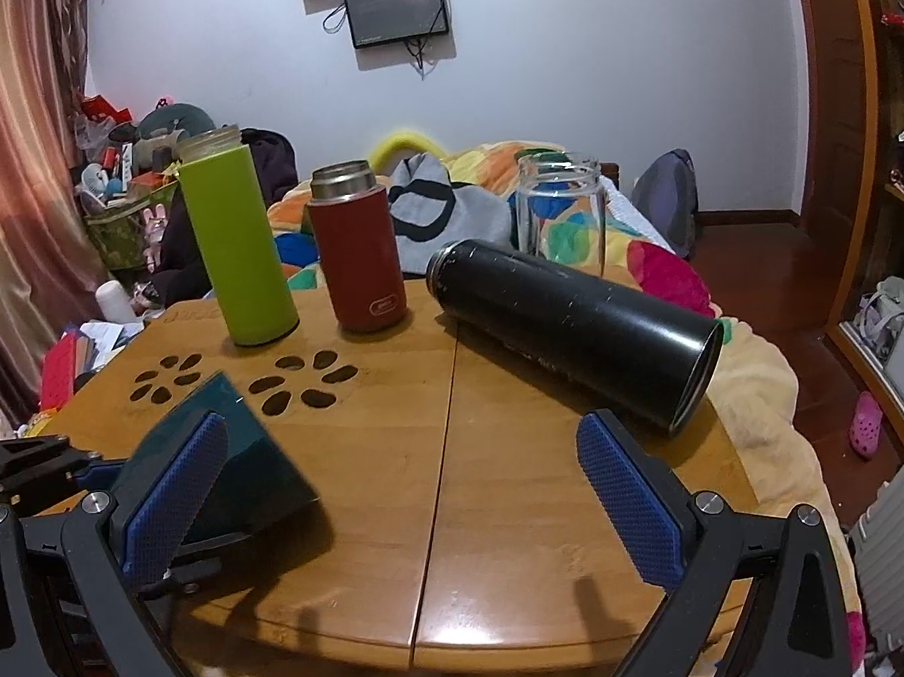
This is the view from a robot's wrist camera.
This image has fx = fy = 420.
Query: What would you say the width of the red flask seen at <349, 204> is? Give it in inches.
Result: Approximately 2.3 inches.
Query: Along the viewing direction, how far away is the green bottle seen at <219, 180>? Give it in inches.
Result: I'd say 11.1 inches.
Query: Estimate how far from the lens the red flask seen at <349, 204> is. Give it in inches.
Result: That's 11.1 inches.
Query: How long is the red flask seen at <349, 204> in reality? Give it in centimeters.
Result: Approximately 12.8 centimeters.
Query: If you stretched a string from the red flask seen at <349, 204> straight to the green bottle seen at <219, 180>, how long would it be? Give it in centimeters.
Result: ~10.3 centimeters
